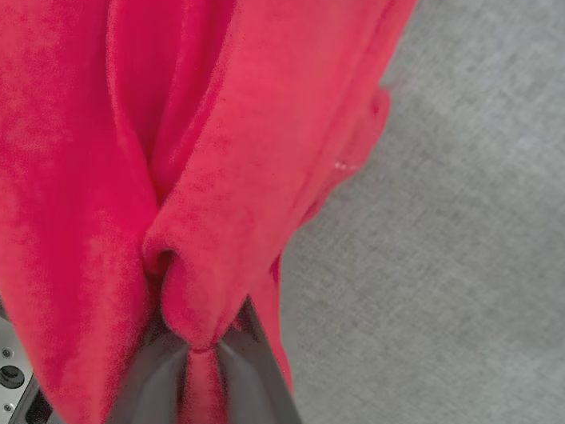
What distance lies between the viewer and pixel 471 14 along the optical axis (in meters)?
0.117

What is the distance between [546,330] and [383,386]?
5.3 cm

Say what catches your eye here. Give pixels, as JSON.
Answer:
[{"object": "garment", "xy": [65, 84]}]

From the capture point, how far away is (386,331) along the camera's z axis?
0.141 meters

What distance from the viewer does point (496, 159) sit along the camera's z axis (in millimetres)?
127

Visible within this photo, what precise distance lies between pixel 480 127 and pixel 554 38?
29 millimetres

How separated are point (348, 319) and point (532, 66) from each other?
9.0cm

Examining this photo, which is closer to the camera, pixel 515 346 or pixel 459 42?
pixel 459 42

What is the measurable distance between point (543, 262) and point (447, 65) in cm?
6.7

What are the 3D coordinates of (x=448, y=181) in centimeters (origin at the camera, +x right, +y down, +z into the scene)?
(4.7, -0.9, 12.8)

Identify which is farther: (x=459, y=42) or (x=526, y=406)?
(x=526, y=406)

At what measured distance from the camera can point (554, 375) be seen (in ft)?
0.487

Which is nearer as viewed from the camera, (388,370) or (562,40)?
(562,40)

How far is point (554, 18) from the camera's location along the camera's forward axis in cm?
11.9

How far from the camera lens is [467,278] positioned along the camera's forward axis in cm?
13.7

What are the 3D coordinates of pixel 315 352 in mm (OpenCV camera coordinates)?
(11, 49, 144)

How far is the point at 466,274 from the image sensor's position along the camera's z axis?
0.447 feet

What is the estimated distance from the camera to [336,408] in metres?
0.150
